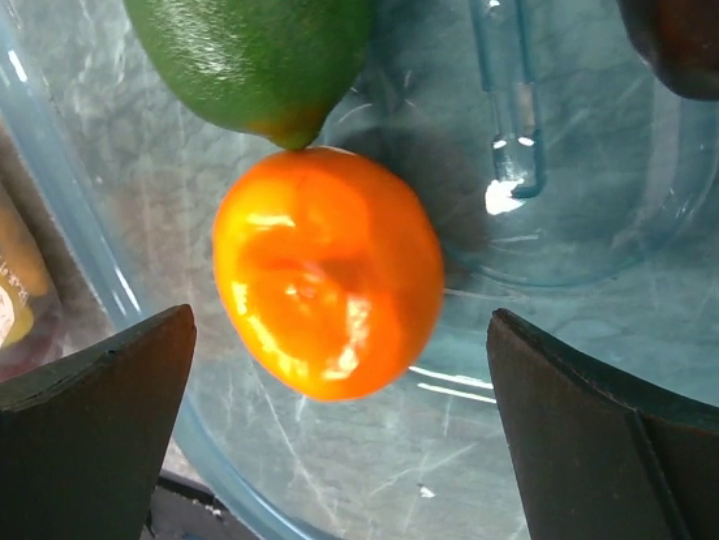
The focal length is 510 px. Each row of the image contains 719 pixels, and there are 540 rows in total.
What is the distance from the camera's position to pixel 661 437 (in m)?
0.064

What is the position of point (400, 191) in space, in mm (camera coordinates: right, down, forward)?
(12, -24, 154)

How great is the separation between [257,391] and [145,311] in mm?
89

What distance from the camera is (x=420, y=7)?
0.154m

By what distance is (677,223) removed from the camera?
0.492 feet

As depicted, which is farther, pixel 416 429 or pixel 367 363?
pixel 416 429

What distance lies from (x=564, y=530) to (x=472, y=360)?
0.120 m

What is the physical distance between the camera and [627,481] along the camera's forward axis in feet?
0.237

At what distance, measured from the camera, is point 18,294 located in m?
0.275

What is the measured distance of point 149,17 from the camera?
12.4 centimetres

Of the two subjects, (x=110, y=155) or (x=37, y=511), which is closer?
(x=37, y=511)

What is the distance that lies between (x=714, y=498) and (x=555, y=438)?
0.140 ft

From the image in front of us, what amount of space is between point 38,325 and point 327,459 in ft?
0.643

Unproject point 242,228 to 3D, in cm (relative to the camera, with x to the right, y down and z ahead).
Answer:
(-3.6, -1.3, 15.8)

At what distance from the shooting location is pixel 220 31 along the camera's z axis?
0.396 feet

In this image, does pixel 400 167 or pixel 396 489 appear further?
pixel 396 489

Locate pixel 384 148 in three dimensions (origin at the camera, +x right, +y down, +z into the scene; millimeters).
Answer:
(9, -44, 184)

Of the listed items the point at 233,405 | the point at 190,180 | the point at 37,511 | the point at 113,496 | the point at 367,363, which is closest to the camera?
the point at 37,511

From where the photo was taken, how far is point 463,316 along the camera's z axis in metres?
0.205

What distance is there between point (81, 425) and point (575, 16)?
5.98 inches

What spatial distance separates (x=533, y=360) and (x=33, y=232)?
0.349 m

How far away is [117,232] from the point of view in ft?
0.961

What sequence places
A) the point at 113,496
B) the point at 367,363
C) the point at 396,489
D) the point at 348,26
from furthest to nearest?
1. the point at 396,489
2. the point at 367,363
3. the point at 348,26
4. the point at 113,496
